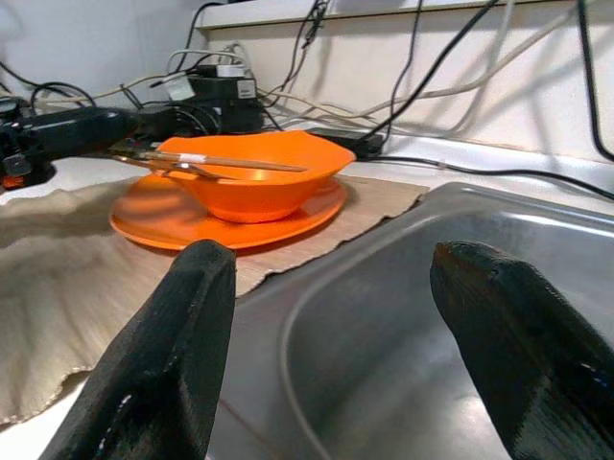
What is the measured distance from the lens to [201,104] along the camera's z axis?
70.5cm

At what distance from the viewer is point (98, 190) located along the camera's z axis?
0.445 meters

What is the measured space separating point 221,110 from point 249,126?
0.220ft

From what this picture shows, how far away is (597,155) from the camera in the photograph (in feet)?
1.392

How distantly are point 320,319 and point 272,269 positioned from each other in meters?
0.050

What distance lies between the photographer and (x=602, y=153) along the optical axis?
13.98 inches

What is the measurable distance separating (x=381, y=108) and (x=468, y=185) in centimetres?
18.4

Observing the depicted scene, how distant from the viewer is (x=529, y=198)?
416mm

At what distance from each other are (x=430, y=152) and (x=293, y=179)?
12.49 inches

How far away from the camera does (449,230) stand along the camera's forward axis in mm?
392

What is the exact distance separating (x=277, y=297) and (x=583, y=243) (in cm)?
30.8

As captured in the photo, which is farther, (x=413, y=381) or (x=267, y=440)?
(x=413, y=381)

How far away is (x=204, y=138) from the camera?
42.7 centimetres

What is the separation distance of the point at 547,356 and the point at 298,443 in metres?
0.125

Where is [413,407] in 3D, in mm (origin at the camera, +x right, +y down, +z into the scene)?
(103, 173, 370)

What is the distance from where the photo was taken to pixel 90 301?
9.66 inches

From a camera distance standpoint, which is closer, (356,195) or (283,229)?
(283,229)

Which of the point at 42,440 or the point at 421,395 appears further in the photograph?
the point at 421,395

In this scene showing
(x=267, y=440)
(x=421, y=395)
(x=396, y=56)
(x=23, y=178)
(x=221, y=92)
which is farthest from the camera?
(x=221, y=92)

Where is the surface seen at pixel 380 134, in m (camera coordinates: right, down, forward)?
(0.114, -0.146, 0.592)

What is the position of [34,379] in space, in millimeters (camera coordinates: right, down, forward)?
(-134, 74, 188)

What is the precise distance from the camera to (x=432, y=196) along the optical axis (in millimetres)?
420

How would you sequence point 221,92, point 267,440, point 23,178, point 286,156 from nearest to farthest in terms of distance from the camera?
point 267,440
point 23,178
point 286,156
point 221,92
